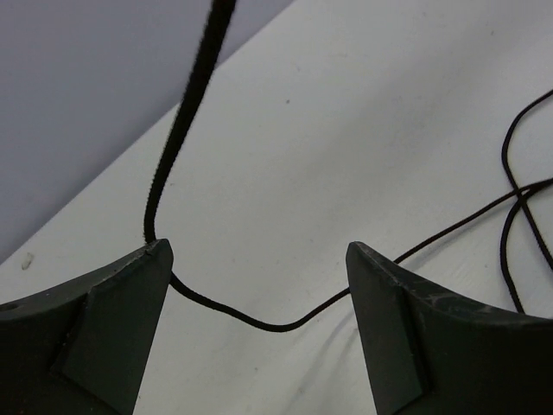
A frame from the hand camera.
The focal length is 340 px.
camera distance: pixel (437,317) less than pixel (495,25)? Yes.
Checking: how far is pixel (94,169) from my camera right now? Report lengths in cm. 58.5 cm.
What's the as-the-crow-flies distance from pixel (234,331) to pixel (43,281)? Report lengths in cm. 33.2 cm.
